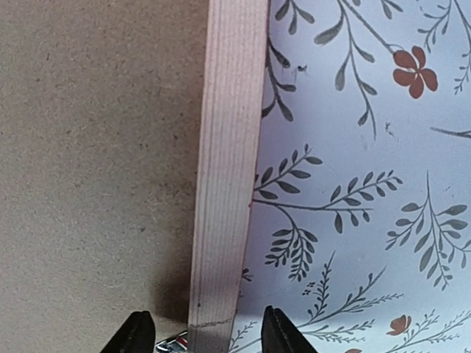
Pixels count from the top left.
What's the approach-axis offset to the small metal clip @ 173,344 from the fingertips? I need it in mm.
8 millimeters
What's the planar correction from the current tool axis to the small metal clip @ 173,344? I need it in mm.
left 14 millimeters / down 29 millimeters
